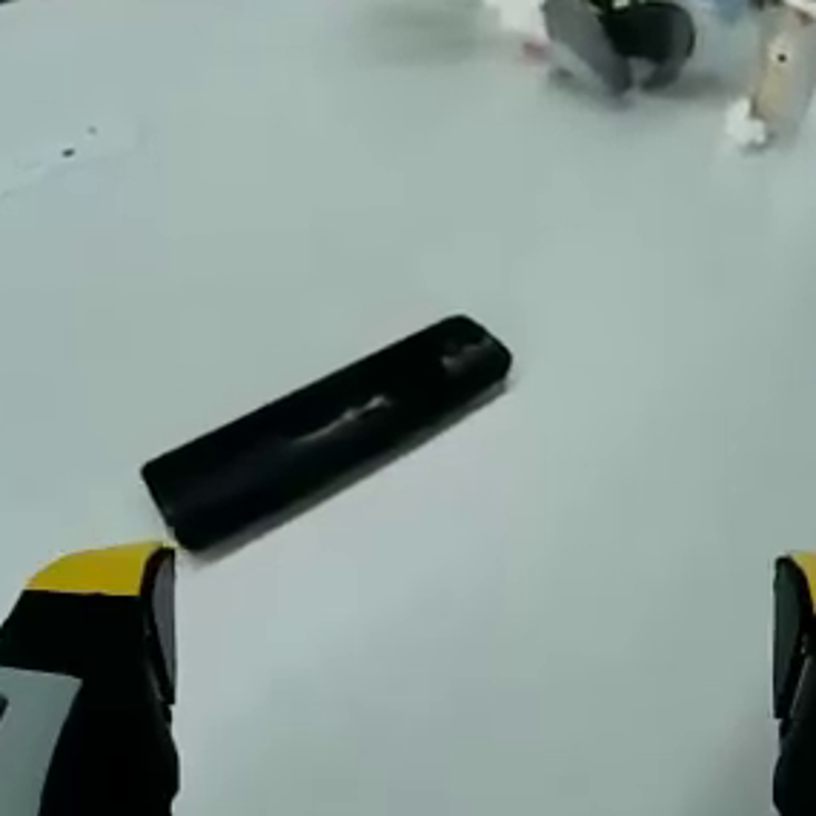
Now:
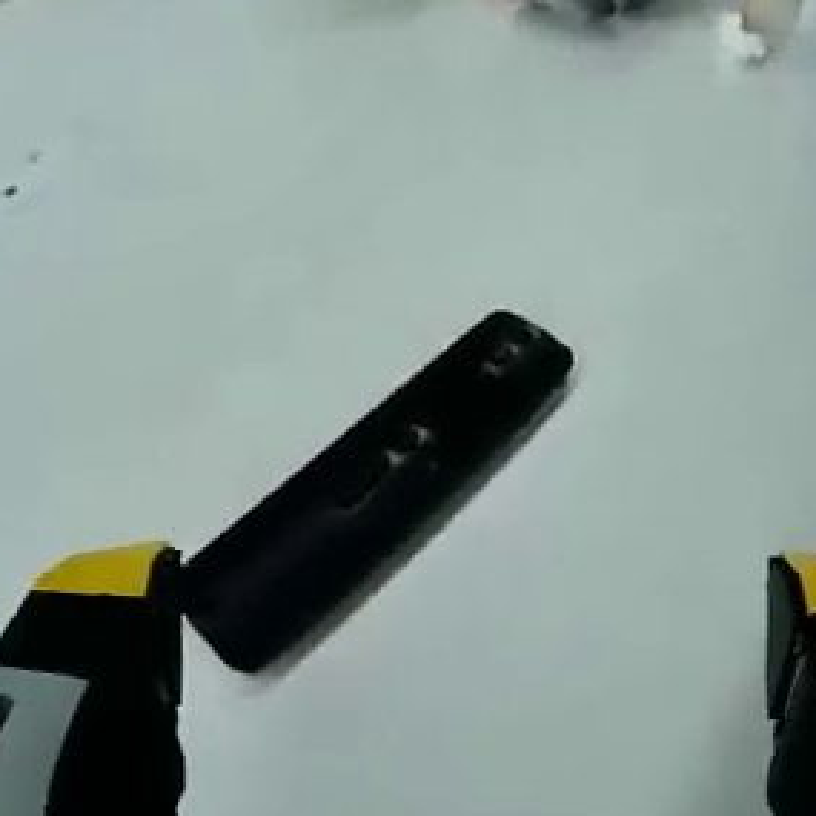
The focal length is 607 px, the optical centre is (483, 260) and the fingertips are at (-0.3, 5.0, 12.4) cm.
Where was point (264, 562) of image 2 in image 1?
[223, 469]
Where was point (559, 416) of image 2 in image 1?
[492, 408]
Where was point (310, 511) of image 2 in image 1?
[267, 435]
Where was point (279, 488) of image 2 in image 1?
[250, 413]
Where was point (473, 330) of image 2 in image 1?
[435, 326]
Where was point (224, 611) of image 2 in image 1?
[179, 502]
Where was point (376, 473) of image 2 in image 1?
[330, 419]
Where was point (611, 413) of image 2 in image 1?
[541, 415]
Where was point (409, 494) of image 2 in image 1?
[353, 440]
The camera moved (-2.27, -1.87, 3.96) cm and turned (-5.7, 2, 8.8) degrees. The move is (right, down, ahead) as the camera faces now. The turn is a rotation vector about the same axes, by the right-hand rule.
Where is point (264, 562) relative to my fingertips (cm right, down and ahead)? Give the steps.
Match in image 1: (223, 469)
Lens distortion: too large to triangulate
Depth ≈ 14.5 cm
Right of the camera ≈ -6.0 cm
Down from the camera ≈ 8.3 cm
From the fingertips = (right, down, depth) - fingertips = (-6.0, 8.3, 14.5) - (-0.3, 5.0, 12.4) = (-5.7, 3.3, 2.1) cm
Between the fingers? no
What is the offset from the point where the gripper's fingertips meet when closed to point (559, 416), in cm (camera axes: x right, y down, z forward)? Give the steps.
Match in image 1: (492, 408)
Lens distortion: small
Without the rotation = (492, 408) rotated by (5.7, -2, -8.8) degrees = (488, 344)
Shift in y = 344 - 416 = -72 px
Pixels from centre = 344 - 260 = 84 px
Depth = (focal length * move down - pixels from centre * move ahead) / shift = (607 * (-1.87) - 84 * 3.96) / (-72) = (-1135.09 - 332.64) / (-72) = -1467.73 / (-72) = 20.4 cm
Right of the camera ≈ 2.6 cm
Down from the camera ≈ 5.4 cm
From the fingertips = (right, down, depth) - fingertips = (2.6, 5.4, 20.4) - (-0.3, 5.0, 12.4) = (2.9, 0.4, 8.0) cm
Between the fingers? no
